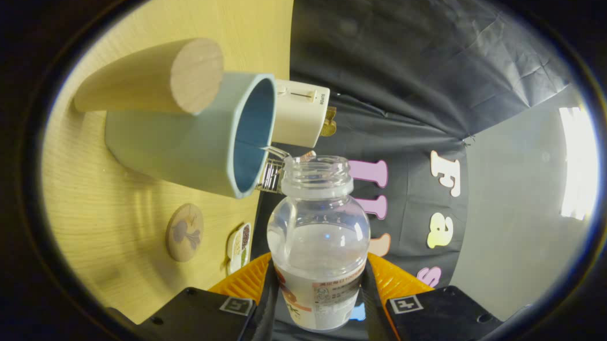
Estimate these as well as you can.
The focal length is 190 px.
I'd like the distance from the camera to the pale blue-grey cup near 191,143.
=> roughly 61 mm
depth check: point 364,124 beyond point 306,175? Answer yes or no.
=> yes
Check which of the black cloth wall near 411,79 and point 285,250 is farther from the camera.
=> the black cloth wall near 411,79
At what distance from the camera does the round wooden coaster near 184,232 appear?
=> roughly 164 mm
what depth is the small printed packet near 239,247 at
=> roughly 352 mm
